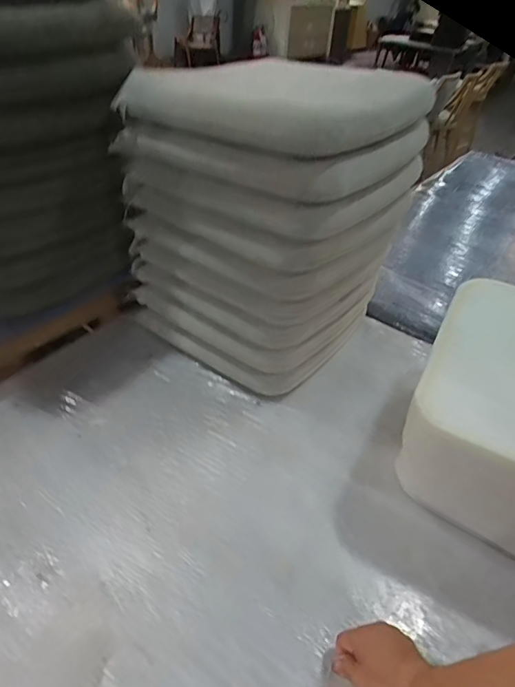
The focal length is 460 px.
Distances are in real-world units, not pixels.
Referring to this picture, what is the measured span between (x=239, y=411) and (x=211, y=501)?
0.21 m

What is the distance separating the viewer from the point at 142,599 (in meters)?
0.65

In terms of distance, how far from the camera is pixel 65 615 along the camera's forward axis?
24.50 inches

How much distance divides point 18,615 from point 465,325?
0.93 meters

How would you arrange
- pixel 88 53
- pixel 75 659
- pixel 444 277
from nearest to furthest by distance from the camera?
pixel 75 659
pixel 88 53
pixel 444 277

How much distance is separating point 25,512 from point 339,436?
0.57 metres

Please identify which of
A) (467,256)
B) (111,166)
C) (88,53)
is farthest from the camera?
(467,256)

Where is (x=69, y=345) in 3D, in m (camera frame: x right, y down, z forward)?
(-0.397, 0.004, 0.970)

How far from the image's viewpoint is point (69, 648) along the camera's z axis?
1.937ft

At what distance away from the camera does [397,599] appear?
26.72 inches

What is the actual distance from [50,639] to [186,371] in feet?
1.77

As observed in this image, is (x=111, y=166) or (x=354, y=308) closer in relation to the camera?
(x=111, y=166)

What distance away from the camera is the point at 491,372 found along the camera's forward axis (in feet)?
3.29

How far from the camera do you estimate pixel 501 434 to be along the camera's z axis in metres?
1.11

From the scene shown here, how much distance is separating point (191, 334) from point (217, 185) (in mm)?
363

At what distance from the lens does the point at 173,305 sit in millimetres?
1016

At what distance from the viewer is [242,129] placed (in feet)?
2.17

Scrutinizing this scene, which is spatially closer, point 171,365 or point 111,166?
point 111,166

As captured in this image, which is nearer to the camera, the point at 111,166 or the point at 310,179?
the point at 310,179

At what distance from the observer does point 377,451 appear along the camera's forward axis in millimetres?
897

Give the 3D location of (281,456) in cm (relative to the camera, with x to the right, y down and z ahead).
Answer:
(4.5, 20.9, 84.9)

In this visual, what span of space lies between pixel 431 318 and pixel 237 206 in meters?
0.69

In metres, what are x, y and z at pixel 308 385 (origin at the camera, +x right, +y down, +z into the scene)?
(0.107, 0.089, 0.963)
